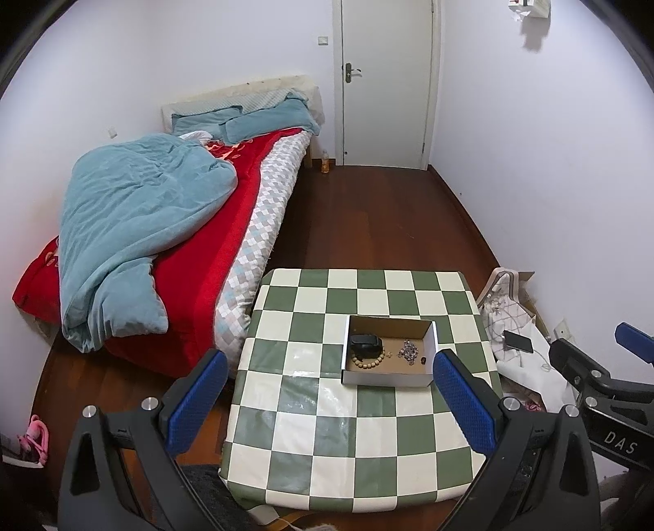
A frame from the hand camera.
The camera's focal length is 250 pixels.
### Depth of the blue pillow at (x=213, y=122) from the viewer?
170.9 cm.

